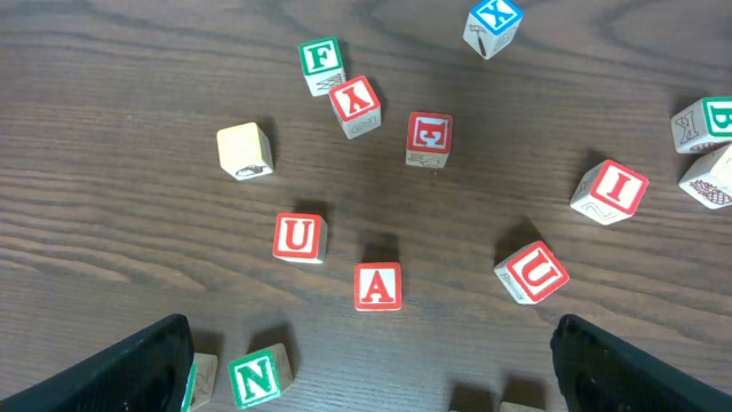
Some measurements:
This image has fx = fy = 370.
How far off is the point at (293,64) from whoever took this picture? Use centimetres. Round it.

~32 centimetres

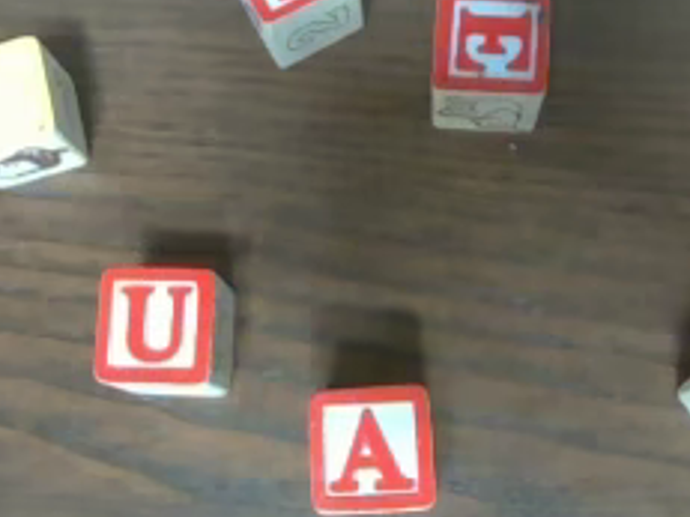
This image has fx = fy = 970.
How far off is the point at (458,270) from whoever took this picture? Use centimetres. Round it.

~28 centimetres

